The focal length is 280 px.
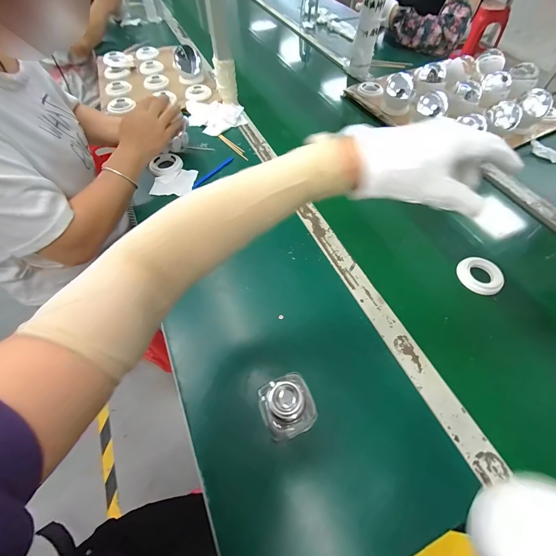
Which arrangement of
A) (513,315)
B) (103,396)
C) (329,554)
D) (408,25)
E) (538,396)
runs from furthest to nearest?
(408,25) > (513,315) > (538,396) > (329,554) > (103,396)

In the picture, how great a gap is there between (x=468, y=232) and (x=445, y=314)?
0.261 metres

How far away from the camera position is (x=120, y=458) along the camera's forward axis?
40.03 inches

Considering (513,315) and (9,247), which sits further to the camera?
(513,315)

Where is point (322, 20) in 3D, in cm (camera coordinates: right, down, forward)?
(19.5, -113.1, 120.9)

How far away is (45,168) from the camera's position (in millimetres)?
477

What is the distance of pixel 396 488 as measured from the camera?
0.404 meters

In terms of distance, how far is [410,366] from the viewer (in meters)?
0.392

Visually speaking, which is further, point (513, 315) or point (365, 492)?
point (513, 315)

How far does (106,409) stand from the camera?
0.987m

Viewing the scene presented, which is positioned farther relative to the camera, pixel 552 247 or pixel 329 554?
pixel 552 247

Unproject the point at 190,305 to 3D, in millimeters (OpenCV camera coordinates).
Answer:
(-255, 80, 799)

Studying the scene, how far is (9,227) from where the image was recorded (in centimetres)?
38.8

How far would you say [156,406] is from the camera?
1104mm

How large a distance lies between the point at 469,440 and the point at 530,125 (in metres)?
0.786

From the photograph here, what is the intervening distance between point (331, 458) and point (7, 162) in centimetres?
68.9

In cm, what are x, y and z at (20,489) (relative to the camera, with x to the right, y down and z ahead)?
(-14.4, 11.8, 15.4)

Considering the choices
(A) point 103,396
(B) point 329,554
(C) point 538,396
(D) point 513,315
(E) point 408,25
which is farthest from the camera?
(E) point 408,25

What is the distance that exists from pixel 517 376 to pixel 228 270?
82.4 cm

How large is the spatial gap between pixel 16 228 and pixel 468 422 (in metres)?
0.673

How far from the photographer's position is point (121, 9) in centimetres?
124.7

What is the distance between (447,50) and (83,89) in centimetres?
152.2

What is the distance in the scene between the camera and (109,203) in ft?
1.667
